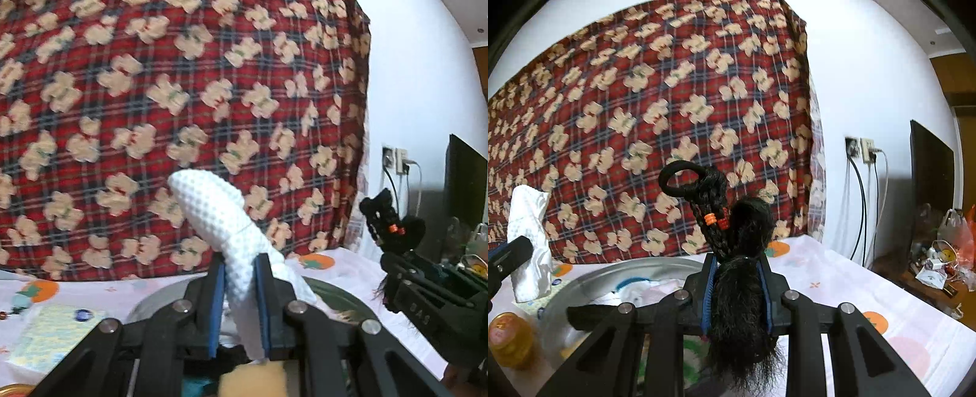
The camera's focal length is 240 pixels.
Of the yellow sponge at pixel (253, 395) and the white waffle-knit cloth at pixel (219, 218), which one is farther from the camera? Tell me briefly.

The farther one is the yellow sponge.

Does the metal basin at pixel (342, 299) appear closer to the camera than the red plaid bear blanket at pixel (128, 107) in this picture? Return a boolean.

true

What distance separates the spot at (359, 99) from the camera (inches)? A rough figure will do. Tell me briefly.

The camera is 22 in from the spot at (359, 99).

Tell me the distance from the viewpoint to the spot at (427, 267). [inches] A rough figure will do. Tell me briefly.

The camera is 7 in from the spot at (427, 267).

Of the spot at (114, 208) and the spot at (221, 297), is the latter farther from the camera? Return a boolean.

false

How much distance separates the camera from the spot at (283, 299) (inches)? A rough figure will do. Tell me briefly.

3 in.

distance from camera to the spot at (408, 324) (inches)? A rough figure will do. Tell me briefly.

Its depth is about 11 in.

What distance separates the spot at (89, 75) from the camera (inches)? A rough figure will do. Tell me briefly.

About 12 in.

